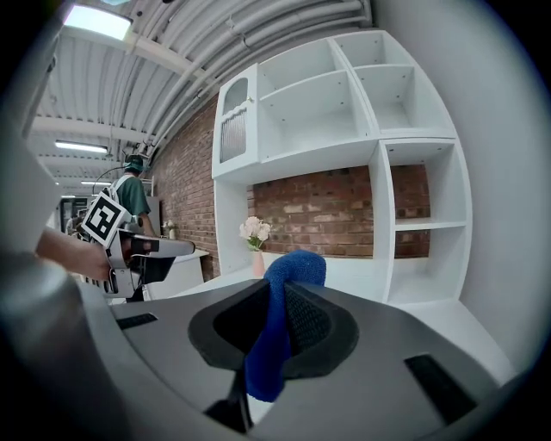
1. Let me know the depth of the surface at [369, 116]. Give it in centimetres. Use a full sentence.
Seen from the camera, the surface at [369, 116] lies at a depth of 28.7 centimetres.
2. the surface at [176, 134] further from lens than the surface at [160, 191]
no
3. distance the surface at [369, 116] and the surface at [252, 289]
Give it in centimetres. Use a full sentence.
The direct distance between the surface at [369, 116] and the surface at [252, 289] works out to 50.9 centimetres.
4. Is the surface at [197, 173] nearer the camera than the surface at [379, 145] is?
no
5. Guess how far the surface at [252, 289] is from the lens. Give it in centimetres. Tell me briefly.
The depth of the surface at [252, 289] is 8.4 centimetres.
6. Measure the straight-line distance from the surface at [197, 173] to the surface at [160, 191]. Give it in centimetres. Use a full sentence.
Measured point to point, the surface at [197, 173] and the surface at [160, 191] are 152.3 centimetres apart.
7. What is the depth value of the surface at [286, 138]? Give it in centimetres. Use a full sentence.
The z-distance from the camera to the surface at [286, 138] is 66.8 centimetres.
